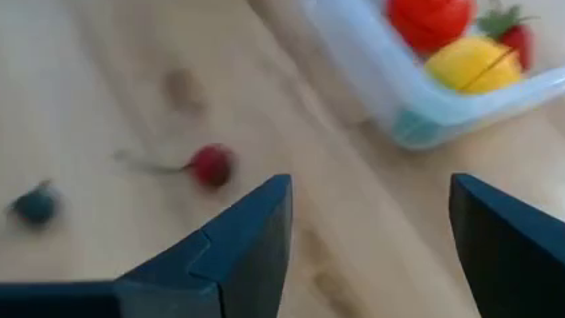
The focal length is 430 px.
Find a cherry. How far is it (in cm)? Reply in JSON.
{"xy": [210, 165], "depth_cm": 19.6}
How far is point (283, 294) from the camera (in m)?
0.181
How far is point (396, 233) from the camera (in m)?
0.209
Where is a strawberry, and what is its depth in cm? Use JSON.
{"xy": [514, 36], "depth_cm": 27.6}
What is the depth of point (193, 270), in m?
0.060
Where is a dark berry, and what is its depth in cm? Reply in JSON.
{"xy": [34, 203], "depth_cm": 17.1}
